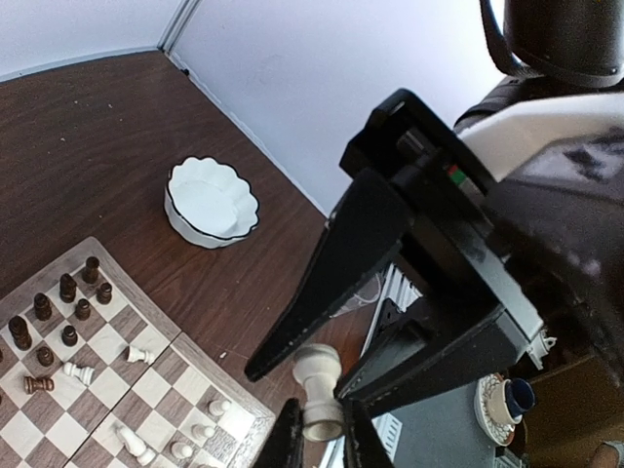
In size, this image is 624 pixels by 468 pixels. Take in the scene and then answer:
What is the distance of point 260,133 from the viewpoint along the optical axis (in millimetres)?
666

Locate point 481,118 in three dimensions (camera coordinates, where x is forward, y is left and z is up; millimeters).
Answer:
(114, -64, 50)

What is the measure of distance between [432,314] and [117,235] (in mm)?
360

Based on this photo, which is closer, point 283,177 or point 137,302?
point 137,302

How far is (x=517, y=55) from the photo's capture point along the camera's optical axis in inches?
3.80

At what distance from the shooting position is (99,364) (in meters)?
0.24

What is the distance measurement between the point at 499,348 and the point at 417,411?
52.1 centimetres

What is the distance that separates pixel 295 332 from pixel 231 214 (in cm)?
39.9

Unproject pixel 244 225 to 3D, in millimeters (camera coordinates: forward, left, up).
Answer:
(454, 108, 25)

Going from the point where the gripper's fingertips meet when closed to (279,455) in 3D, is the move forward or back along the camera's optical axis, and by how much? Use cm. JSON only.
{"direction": "back", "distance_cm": 3.0}

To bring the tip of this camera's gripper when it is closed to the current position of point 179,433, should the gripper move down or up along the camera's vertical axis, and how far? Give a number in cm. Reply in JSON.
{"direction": "down", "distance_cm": 12.6}

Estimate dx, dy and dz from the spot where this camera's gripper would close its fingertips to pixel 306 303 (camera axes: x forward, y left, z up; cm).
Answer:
(0.4, 0.5, 3.5)

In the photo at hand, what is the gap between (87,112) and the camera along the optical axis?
37.9 centimetres

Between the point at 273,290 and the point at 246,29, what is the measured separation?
1.700ft

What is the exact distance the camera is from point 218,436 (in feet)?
0.91

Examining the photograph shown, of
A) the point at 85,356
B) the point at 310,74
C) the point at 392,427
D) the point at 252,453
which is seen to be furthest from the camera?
the point at 310,74

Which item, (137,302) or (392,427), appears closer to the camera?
(137,302)

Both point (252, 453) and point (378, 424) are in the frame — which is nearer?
point (252, 453)

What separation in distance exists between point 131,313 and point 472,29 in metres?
0.64

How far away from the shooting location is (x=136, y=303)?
294mm

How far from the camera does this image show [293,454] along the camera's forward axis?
0.07m

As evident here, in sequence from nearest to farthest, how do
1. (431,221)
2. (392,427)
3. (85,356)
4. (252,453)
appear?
(431,221)
(85,356)
(252,453)
(392,427)

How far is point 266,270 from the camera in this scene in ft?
1.56

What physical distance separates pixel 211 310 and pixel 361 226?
0.33 meters

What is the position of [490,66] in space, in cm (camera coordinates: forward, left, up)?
(45.5, -29.2, 30.2)

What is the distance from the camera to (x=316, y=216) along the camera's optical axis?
0.63m

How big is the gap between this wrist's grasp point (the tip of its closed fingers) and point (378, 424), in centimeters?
42.9
